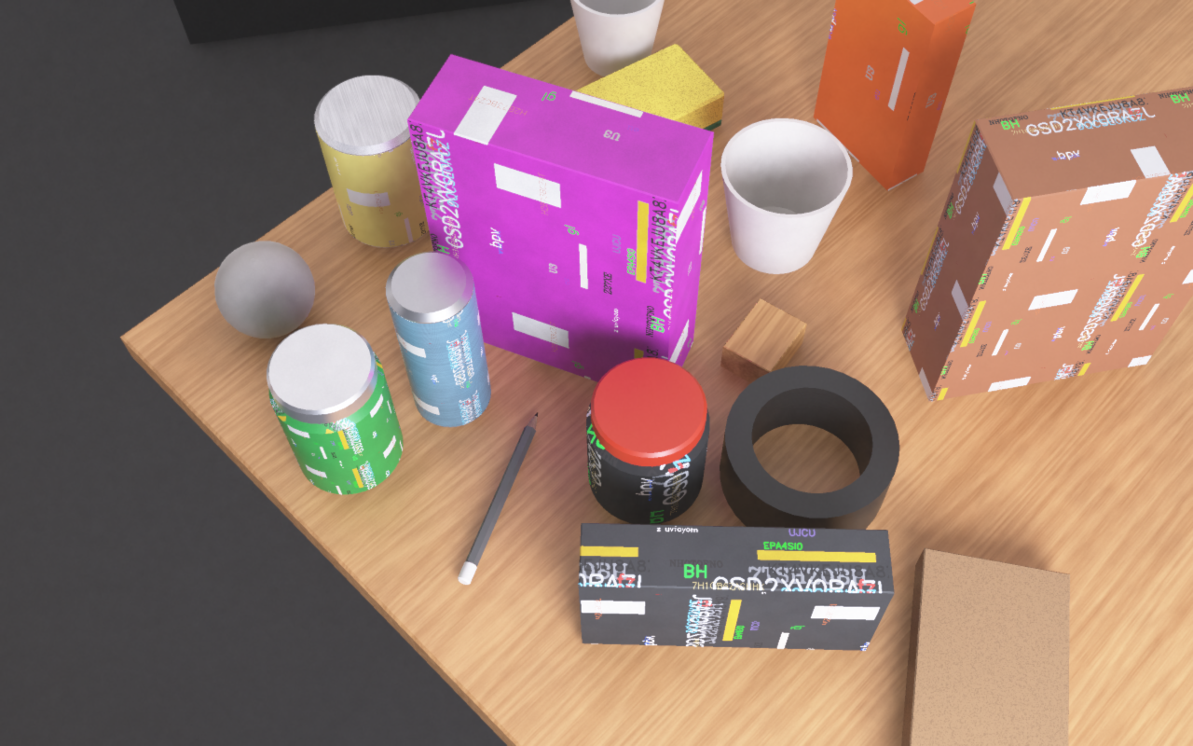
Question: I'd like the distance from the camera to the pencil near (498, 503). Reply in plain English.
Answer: From the viewpoint of this photo, the pencil near (498, 503) is 80.9 cm away.

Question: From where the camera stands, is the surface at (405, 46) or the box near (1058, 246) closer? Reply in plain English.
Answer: From the camera's viewpoint, the closer of the surface at (405, 46) and the box near (1058, 246) is the box near (1058, 246).

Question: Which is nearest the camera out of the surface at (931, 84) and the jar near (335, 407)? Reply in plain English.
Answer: In the depth comparison of the surface at (931, 84) and the jar near (335, 407), the closer one is the jar near (335, 407).

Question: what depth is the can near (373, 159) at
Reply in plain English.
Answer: From the lens, the can near (373, 159) is about 84.4 cm away.

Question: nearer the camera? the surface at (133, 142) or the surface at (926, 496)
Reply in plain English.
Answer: Looking at the surface at (133, 142) and the surface at (926, 496), what sits nearer the lens is the surface at (926, 496).

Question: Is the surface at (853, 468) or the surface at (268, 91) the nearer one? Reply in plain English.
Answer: Of the surface at (853, 468) and the surface at (268, 91), the shallower in depth is the surface at (853, 468).

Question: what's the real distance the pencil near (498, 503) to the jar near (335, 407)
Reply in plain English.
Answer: The distance from the pencil near (498, 503) to the jar near (335, 407) is 13.4 cm.

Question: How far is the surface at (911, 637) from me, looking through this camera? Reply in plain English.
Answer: The range from the camera to the surface at (911, 637) is 76.1 cm.

